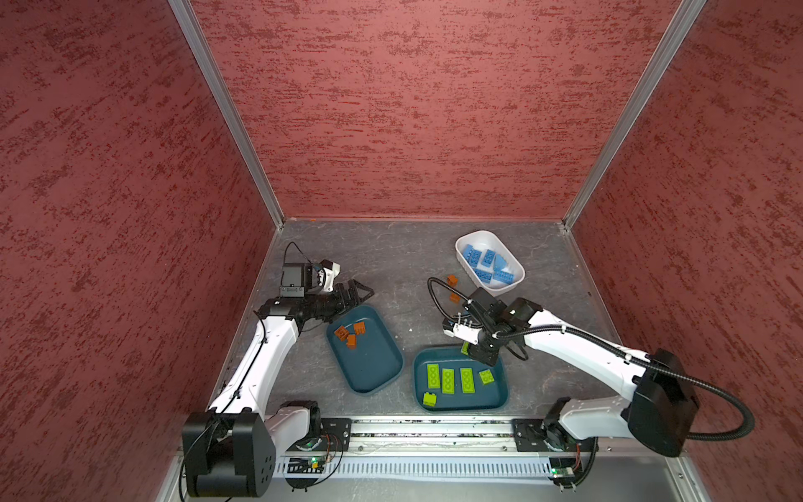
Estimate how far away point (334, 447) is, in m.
0.725
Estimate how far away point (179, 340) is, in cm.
73.6
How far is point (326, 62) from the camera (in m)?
0.823
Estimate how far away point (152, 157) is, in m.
0.656
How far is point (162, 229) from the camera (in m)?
0.684
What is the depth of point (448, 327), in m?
0.746
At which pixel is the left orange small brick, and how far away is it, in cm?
(343, 334), 90.4 cm
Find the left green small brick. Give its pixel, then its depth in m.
(428, 399), 0.783 m
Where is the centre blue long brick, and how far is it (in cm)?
(487, 259), 109.8 cm
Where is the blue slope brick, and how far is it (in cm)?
(499, 262), 109.8 cm
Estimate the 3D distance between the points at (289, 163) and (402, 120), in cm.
44.2
